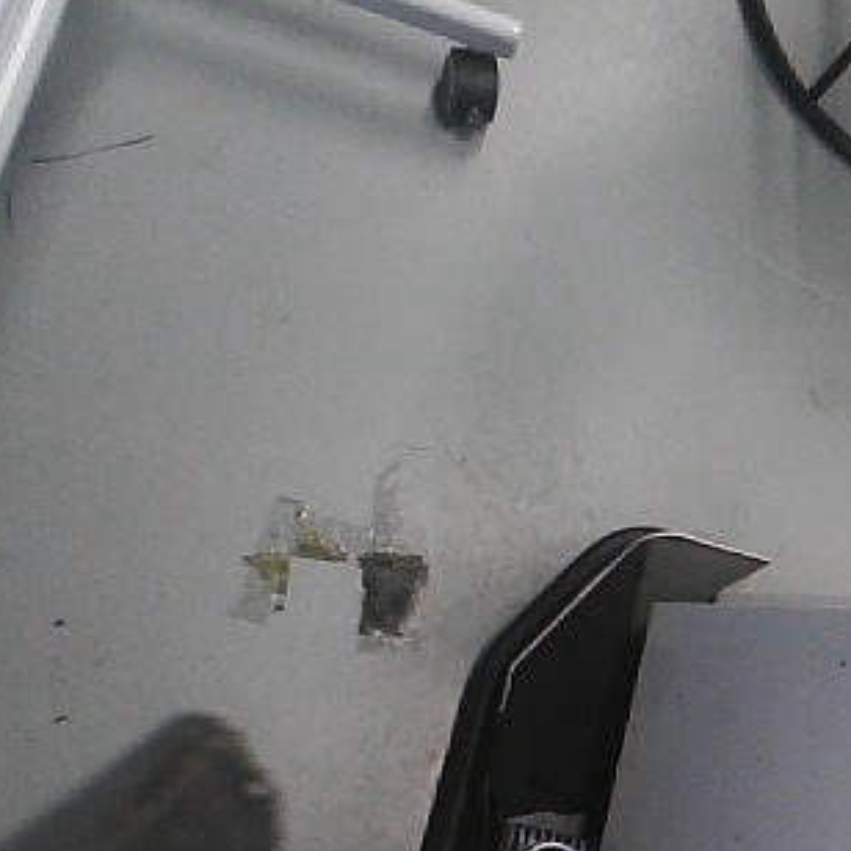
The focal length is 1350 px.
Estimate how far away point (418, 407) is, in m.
1.072
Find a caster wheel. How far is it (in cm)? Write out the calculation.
Position in the image: (468, 89)
Edges: (466, 51), (466, 128)
Size in the image = 128 - 51 = 77 px
Physical size ≈ 6.2 cm
Depth = focal length × physical size / size in the image = 1350 × 6.2 / 77 = 108.7 cm
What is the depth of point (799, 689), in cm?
70.1
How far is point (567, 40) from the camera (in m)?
1.183
